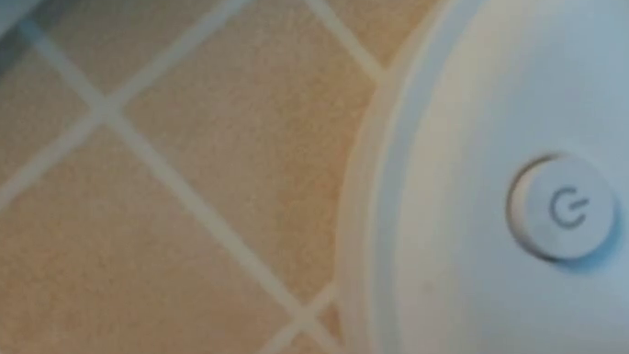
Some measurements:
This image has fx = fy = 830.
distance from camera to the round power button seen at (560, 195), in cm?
~12.1 centimeters
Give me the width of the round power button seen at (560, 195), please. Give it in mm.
~16 millimeters
